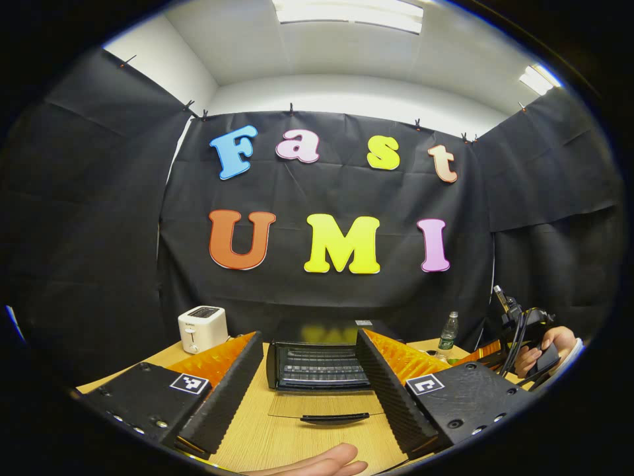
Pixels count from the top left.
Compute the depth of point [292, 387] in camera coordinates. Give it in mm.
Roughly 392 mm.

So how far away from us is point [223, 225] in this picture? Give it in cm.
Estimated at 88.4 cm.

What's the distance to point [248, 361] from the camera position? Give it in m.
I'd estimate 0.103 m.

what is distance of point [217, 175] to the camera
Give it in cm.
Estimated at 91.8 cm.

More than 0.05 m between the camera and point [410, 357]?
Yes

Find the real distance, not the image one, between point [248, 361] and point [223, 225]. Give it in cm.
About 88.1 cm, straight-line.

